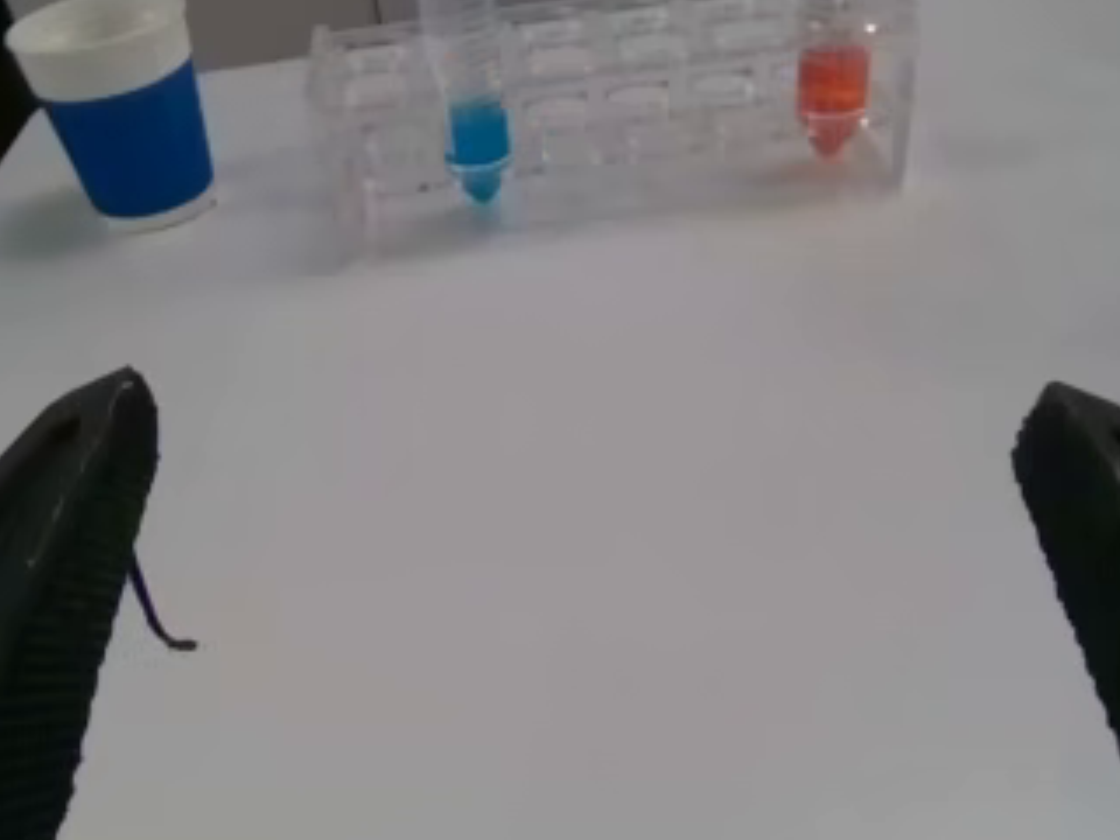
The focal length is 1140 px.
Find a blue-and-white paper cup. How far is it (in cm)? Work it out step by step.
Location: (99, 50)
Edge pixels: (53, 122), (198, 97)
Span in the image = √((198 − 53)² + (122 − 97)²) = 147 px
Physical span ≈ 6.3 cm
Depth = focal length × physical span / span in the image = 1140 × 6.3 / 147 = 48.9 cm
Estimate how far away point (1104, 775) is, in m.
0.262
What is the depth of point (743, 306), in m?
0.417
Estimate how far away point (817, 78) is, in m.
0.446
